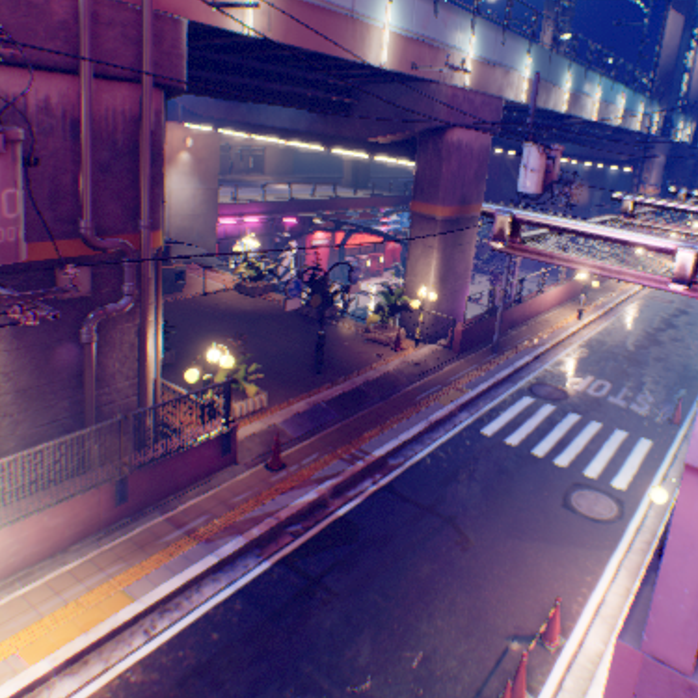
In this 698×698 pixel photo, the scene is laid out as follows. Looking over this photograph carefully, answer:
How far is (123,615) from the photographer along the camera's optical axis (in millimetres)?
10489

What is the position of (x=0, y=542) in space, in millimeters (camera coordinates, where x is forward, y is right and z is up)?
(10845, -5269, -2890)

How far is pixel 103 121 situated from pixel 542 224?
33.7ft

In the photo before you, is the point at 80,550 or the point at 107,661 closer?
the point at 107,661

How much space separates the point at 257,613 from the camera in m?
10.8

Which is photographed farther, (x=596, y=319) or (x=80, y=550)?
(x=596, y=319)

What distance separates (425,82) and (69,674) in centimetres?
1758

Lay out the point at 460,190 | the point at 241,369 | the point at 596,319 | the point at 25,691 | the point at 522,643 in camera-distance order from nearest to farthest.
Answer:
1. the point at 25,691
2. the point at 522,643
3. the point at 241,369
4. the point at 460,190
5. the point at 596,319

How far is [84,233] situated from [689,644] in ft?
36.3

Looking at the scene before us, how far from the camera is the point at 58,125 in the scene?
1052 centimetres

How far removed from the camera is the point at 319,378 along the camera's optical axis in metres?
18.4

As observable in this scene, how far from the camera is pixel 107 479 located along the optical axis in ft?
38.4

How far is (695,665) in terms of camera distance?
2976mm

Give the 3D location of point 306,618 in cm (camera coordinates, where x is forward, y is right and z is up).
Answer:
(1070, -57, -433)

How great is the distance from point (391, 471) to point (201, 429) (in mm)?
4416

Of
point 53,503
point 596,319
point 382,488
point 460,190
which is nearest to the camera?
point 53,503

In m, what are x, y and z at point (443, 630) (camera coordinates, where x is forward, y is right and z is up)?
(10.49, 1.68, -4.60)

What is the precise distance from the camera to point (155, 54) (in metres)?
11.1

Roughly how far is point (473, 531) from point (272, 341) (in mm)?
10408

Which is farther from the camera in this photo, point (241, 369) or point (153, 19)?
point (241, 369)

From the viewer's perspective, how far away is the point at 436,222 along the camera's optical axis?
825 inches

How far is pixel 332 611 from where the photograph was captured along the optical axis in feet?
35.6

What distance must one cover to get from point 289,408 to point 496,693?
870cm
